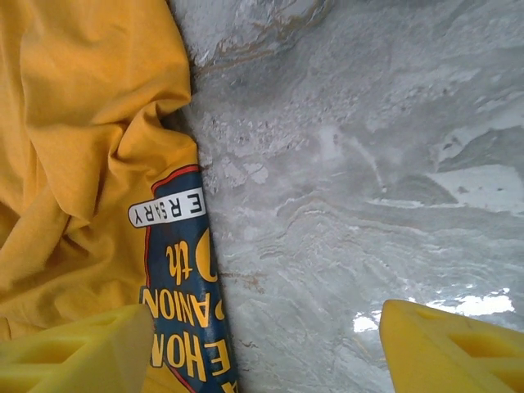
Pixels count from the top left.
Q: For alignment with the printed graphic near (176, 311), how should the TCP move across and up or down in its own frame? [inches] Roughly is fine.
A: 2 to the left and 4 down
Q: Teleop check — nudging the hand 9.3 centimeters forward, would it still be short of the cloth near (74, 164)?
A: Yes
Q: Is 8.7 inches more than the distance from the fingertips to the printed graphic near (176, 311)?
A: Yes
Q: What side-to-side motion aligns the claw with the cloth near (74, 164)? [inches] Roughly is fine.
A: 5 to the left
